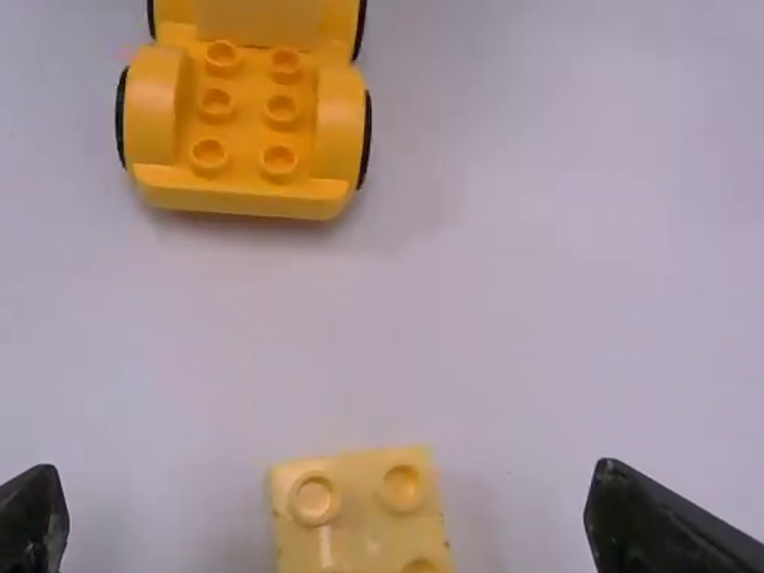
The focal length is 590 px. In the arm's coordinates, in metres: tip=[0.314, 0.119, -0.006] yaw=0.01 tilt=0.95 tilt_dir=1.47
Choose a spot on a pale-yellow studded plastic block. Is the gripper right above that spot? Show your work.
Pale-yellow studded plastic block: pixel (363, 549)
Spot straight below the gripper: (317, 506)
Offset right in the picture ≈ 0.009 m
Offset up in the picture ≈ -0.007 m
Picture right, in the arm's axes = (cos(yaw), sin(yaw)) = (cos(0.01), sin(0.01)) = (1.000, 0.010)
Picture up, in the arm's axes = (-sin(yaw), cos(yaw)) = (-0.010, 1.000)
Move = offset right × picture right + offset up × picture up = 0.009 × (1.000, 0.010) + (-0.007) × (-0.010, 1.000) = (0.009, -0.007) m
Goal = tip + move = (0.314, 0.119) + (0.009, -0.007) = (0.323, 0.112) m
Distance to move = √(0.009² + (-0.007)²) = 0.011 m
Lined up (within 0.02 m)? 0.011 < 0.02, so yes
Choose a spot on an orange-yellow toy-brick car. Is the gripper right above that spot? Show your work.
Orange-yellow toy-brick car: pixel (243, 111)
Spot straight below the gripper: (317, 506)
Offset right in the picture ≈ -0.019 m
Offset up in the picture ≈ 0.092 m
Picture right, in the arm's axes = (cos(yaw), sin(yaw)) = (cos(0.01), sin(0.01)) = (1.000, 0.010)
Picture up, in the arm's axes = (-sin(yaw), cos(yaw)) = (-0.010, 1.000)
Move = offset right × picture right + offset up × picture up = -0.019 × (1.000, 0.010) + 0.092 × (-0.010, 1.000) = (-0.020, 0.092) m
Goal = tip + move = (0.314, 0.119) + (-0.020, 0.092) = (0.294, 0.211) m
Distance to move = √((-0.020)² + 0.092²) = 0.094 m
Lined up (within 0.02 m)? 0.094 ≥ 0.02, so no
